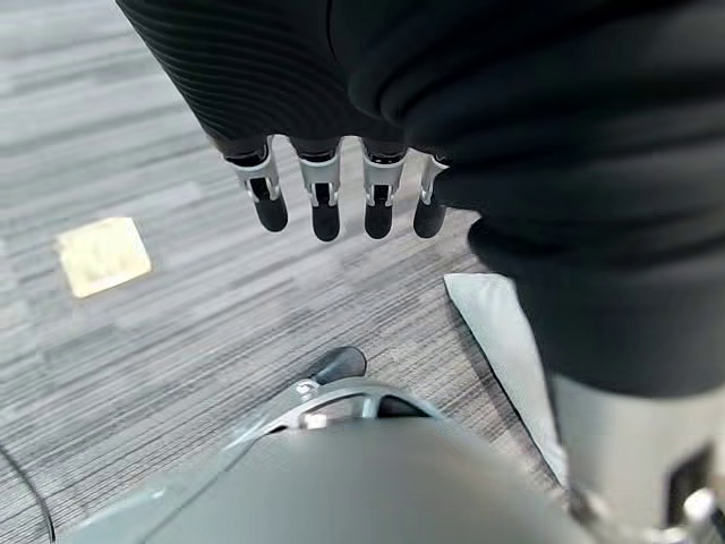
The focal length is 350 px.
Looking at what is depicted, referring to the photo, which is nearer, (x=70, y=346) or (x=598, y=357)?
(x=598, y=357)

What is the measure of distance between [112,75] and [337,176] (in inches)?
34.97

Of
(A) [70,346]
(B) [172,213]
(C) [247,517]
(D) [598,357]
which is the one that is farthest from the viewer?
(B) [172,213]

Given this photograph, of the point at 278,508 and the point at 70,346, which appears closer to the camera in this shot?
the point at 278,508

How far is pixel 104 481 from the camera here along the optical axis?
0.524 metres

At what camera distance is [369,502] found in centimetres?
11.4

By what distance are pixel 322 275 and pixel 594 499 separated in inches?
24.50

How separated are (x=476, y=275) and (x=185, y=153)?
65.0 centimetres

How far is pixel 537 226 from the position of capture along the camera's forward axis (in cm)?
6.1

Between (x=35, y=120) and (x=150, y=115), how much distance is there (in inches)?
8.11

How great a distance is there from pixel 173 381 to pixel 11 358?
9.73 inches

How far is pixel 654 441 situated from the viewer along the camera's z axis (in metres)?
0.076

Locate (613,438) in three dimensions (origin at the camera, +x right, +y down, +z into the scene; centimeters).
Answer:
(5.4, 3.3, 8.0)

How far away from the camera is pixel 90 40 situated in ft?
2.509

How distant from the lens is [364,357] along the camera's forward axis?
2.142 feet

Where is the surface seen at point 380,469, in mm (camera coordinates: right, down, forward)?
(4, 66, 131)

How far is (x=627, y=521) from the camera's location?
0.092 metres

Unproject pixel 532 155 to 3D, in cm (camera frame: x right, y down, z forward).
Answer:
(2.5, -2.1, 5.5)

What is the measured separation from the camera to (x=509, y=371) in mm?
664

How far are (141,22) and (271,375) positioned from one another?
59.3 centimetres

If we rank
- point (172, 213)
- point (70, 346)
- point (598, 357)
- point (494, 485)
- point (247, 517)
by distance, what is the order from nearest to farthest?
1. point (598, 357)
2. point (247, 517)
3. point (494, 485)
4. point (70, 346)
5. point (172, 213)

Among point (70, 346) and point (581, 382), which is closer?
point (581, 382)

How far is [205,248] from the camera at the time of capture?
66.5cm
